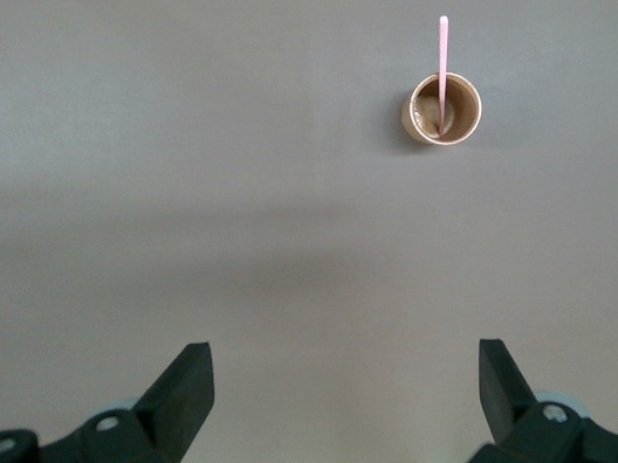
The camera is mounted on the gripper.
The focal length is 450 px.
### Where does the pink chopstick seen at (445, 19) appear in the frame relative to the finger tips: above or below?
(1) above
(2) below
1

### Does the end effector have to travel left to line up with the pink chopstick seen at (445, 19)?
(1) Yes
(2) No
2

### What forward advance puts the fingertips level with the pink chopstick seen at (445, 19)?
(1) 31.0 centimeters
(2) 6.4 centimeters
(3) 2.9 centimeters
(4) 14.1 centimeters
1

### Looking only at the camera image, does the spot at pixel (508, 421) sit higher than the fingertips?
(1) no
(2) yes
1

